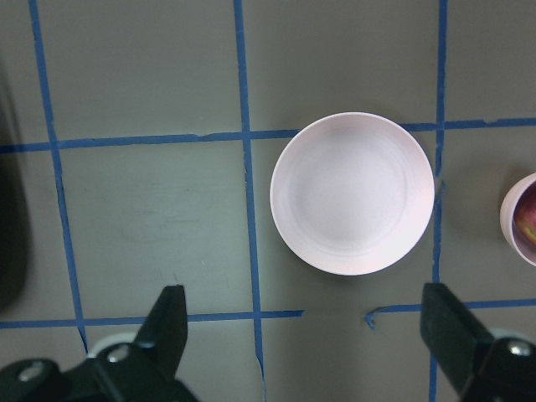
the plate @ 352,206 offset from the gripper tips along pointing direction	0.328 meters
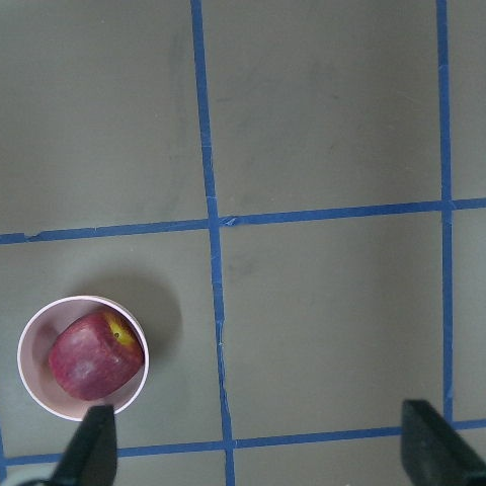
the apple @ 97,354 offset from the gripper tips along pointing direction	0.242 meters
